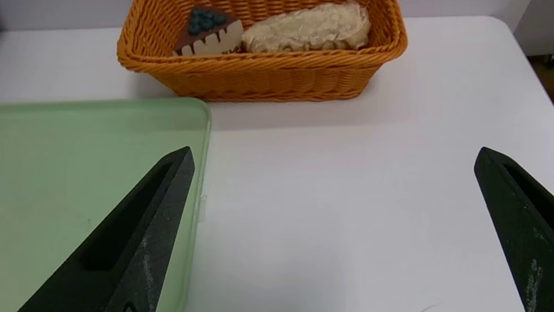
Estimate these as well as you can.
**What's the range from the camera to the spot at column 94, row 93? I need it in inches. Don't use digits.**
Twenty inches

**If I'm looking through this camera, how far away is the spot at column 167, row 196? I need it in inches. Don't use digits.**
Four inches

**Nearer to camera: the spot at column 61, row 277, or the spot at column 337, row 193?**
The spot at column 61, row 277

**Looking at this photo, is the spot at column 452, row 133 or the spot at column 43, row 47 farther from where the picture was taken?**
The spot at column 43, row 47

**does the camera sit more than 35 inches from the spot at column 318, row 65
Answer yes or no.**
No

